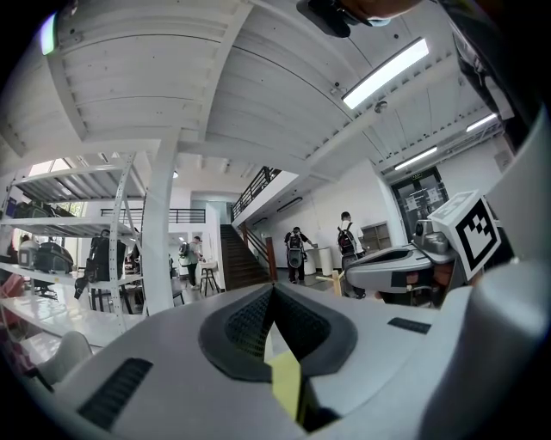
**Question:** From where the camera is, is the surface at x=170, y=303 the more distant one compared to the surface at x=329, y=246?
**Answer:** No.

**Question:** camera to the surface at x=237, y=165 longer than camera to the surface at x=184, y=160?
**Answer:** Yes.

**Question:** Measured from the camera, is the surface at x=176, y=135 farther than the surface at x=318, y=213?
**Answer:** No.

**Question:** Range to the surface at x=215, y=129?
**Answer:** 5.0 feet.

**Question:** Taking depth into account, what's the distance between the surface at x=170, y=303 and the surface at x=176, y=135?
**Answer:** 6.4 feet.

